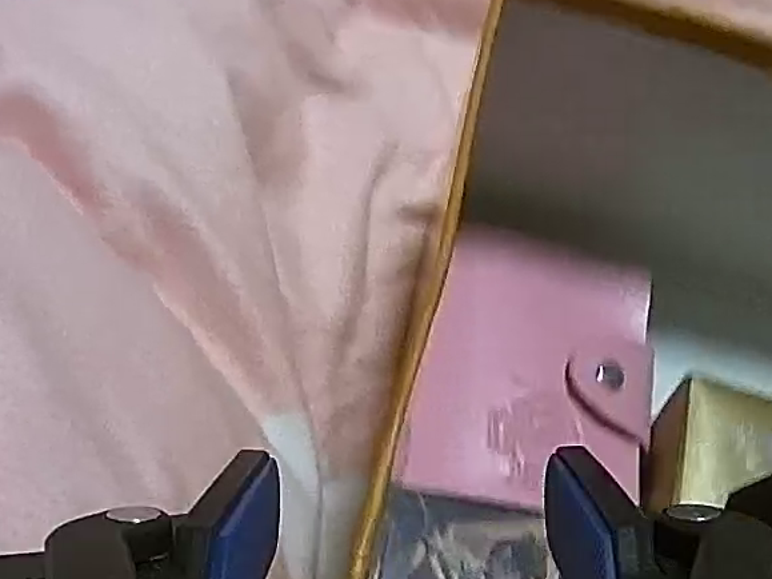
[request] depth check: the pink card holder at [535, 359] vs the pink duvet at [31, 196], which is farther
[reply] The more distant is the pink card holder.
